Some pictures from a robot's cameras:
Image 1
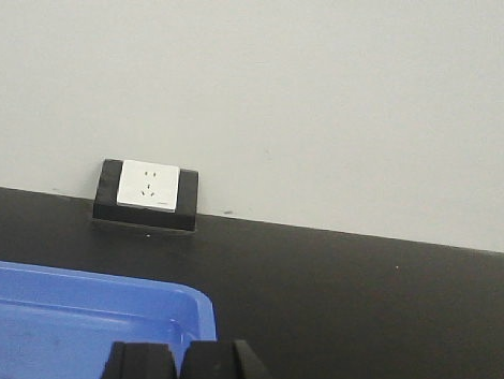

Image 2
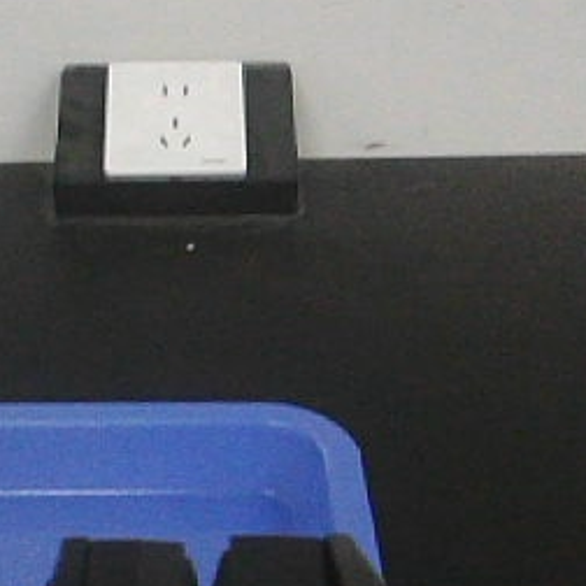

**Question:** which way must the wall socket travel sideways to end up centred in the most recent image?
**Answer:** Right

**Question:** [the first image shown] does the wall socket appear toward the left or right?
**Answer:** Left

